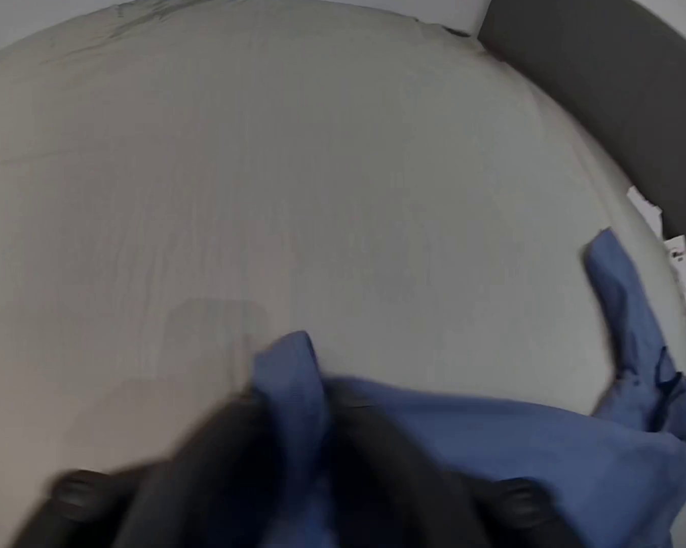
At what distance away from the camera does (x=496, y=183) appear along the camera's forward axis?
0.24 metres

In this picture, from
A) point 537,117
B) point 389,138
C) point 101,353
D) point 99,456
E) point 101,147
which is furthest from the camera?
point 537,117

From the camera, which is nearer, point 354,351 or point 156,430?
point 156,430

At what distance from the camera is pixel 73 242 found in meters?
0.11

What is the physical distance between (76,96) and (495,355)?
1.430ft

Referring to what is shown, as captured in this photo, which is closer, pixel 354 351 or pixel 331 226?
pixel 354 351

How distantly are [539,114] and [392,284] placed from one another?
0.60 metres

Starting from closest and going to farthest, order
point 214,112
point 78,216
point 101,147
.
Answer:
point 78,216, point 101,147, point 214,112

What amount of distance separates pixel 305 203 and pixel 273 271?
0.05m

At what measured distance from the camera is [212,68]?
23.9cm

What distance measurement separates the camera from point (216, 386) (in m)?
0.11

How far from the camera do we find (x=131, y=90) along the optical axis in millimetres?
193

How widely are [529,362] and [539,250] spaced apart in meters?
0.11

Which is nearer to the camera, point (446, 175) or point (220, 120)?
point (220, 120)

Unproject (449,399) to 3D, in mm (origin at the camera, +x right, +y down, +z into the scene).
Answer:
(54, 63, 132)

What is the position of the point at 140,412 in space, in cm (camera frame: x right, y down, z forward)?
(-8.1, 6.0, 9.1)

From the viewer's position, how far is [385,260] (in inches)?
6.41

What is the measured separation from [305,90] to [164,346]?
10.17 inches

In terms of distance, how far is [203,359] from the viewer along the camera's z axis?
11.1 centimetres

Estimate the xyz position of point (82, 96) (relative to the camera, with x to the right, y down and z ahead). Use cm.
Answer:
(-26.8, -18.5, 17.5)

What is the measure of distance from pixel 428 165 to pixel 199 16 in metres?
0.56

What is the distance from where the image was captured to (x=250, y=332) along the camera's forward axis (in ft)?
0.40

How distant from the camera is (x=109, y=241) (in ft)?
0.40
